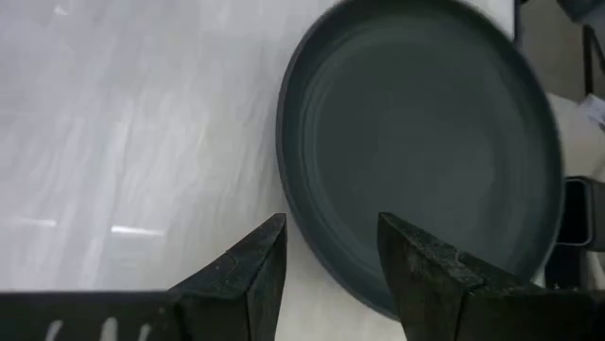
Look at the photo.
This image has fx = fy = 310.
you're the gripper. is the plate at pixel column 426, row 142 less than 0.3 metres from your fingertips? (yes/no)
Yes.
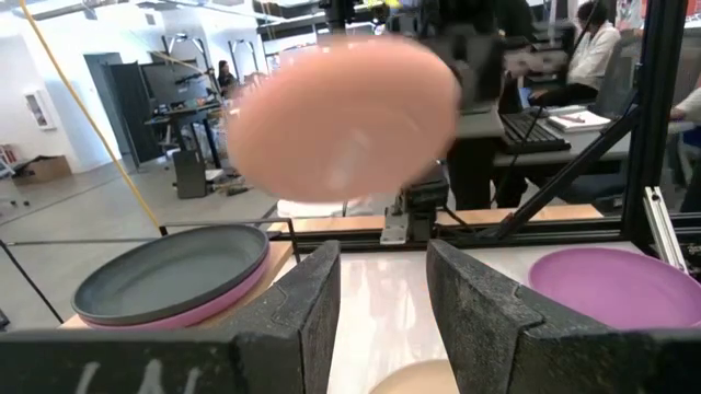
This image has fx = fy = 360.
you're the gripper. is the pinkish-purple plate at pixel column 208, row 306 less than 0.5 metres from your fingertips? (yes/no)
Yes.
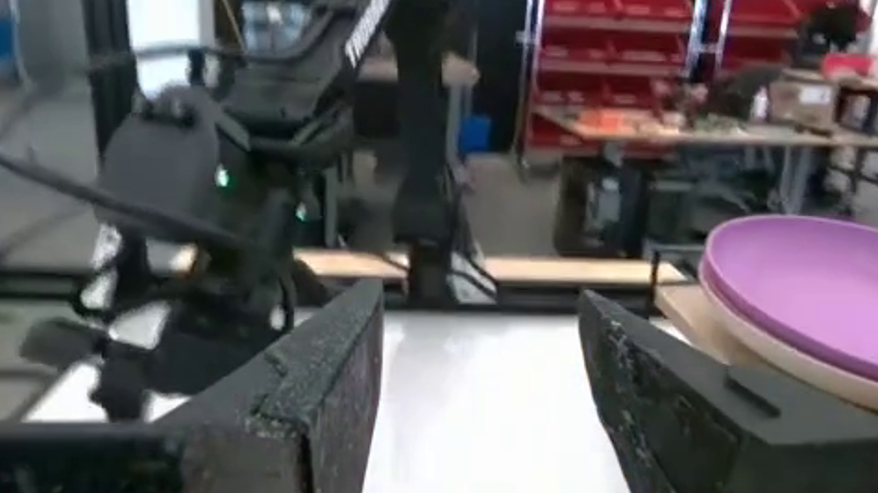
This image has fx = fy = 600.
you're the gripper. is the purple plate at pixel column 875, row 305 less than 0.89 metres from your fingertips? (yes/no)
Yes.
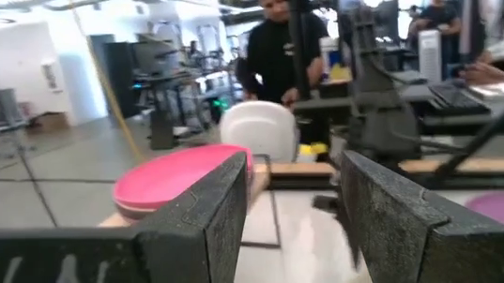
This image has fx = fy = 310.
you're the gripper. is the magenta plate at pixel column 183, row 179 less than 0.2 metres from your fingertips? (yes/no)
No.
